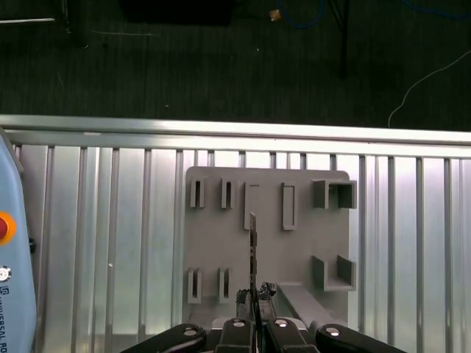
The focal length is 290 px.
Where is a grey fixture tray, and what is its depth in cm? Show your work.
Location: (299, 206)
Endpoints: (184, 247), (347, 250)
Size in pixels = √((347 - 184)² + (250 - 247)²) = 163 px
Physical size ≈ 20.4 cm
Depth = focal length × physical size / size in pixels = 290 × 20.4 / 163 = 36.3 cm
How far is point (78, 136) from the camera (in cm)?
35.9
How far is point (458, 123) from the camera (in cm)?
126.0
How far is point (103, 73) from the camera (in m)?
1.157
